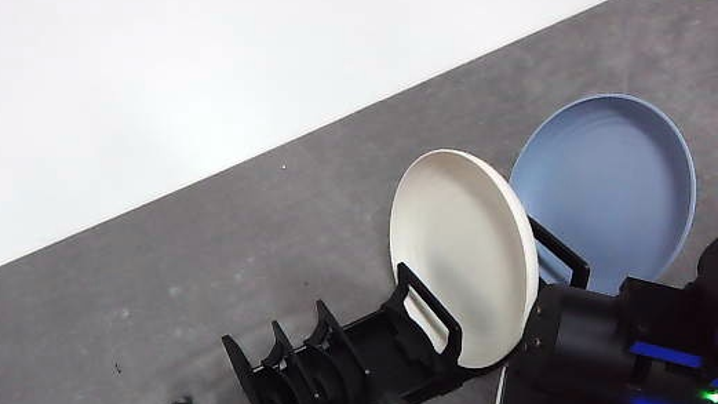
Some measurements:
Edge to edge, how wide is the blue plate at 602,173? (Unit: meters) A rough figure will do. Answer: roughly 0.14 meters
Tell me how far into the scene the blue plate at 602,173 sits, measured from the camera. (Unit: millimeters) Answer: roughly 603 millimeters
